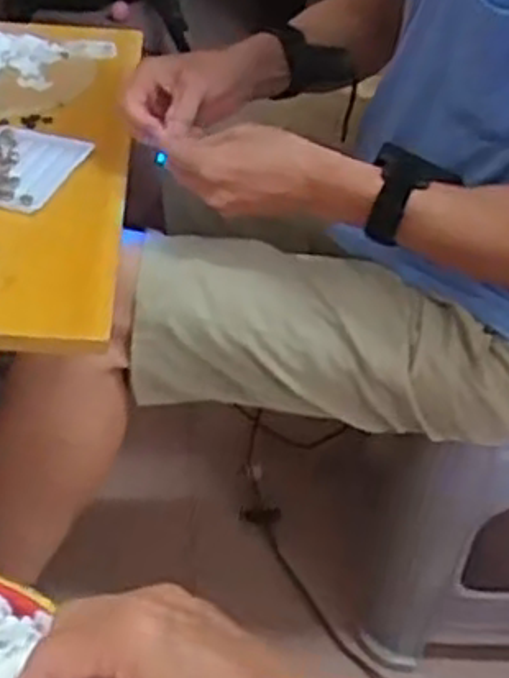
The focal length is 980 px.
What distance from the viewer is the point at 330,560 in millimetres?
1113

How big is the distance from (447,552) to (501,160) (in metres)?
0.438

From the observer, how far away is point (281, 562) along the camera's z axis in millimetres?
1111

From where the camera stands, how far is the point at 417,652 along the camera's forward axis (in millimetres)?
1066

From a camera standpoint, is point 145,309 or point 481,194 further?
point 145,309

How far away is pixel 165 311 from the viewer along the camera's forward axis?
79.0cm

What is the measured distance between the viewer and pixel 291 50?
0.887 meters

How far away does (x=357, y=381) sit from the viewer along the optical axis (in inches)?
31.98

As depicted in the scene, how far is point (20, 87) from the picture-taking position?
0.951 metres

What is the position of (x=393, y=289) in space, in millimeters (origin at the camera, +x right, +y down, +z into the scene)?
(113, -42, 817)

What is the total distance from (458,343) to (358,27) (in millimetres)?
373

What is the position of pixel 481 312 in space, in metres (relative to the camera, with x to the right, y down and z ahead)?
(0.180, -0.023, 0.806)

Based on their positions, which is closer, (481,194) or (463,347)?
(481,194)

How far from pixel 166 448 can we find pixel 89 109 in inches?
21.63

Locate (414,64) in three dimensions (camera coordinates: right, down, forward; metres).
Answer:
(0.125, -0.213, 0.759)

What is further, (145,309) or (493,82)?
(145,309)

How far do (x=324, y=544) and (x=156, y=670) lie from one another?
2.539 ft

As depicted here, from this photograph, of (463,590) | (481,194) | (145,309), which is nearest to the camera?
(481,194)

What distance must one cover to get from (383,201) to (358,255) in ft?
0.429

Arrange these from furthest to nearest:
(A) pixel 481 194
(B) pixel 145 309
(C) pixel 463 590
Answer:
(C) pixel 463 590
(B) pixel 145 309
(A) pixel 481 194

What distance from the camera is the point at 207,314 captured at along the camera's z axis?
79.0cm

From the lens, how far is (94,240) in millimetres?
784
